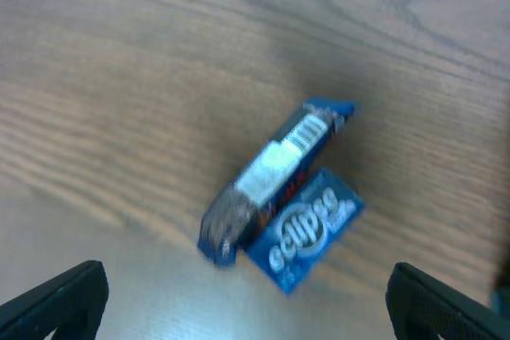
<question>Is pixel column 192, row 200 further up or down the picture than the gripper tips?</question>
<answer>In the picture, pixel column 192, row 200 appears further up.</answer>
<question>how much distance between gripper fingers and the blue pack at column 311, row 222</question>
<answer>The blue pack at column 311, row 222 is 10.6 centimetres away.</answer>
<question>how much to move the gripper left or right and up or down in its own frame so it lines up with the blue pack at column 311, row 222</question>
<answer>Move the gripper 4.2 centimetres right and 4.1 centimetres down.</answer>
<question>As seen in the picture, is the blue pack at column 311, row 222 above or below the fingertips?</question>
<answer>The blue pack at column 311, row 222 appears above the fingertips in the picture.</answer>
